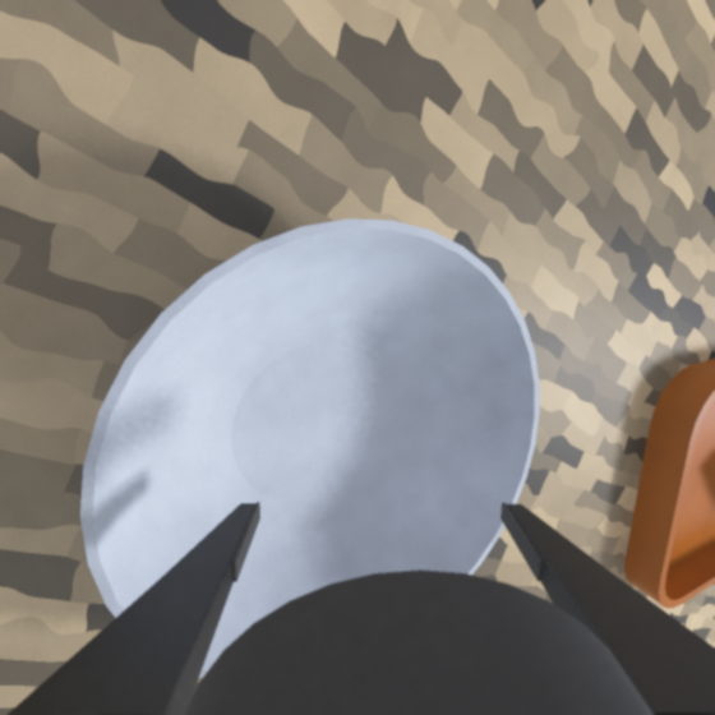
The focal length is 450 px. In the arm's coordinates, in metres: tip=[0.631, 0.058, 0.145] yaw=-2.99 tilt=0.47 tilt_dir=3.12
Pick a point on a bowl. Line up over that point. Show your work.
Bowl: at (316, 419)
Where the gripper would land: (314, 439)
Offset right in the image ≈ 0.002 m
Offset up in the image ≈ 0.010 m
Image right, in the arm's axes = (cos(yaw), sin(yaw)) = (cos(-2.99), sin(-2.99)) = (-0.989, -0.151)
Image up, in the arm's axes = (-sin(yaw), cos(yaw)) = (0.151, -0.989)
Move = offset right × image right + offset up × image up = 0.002 × (-0.989, -0.151) + 0.010 × (0.151, -0.989) = (0.000, -0.010) m
Target = tip + move = (0.631, 0.058) + (0.000, -0.010) = (0.631, 0.048) m
Distance to move = √(0.000² + (-0.010)²) = 0.010 m
Lined up before moving (within 0.02 m)? 0.010 < 0.02, so yes
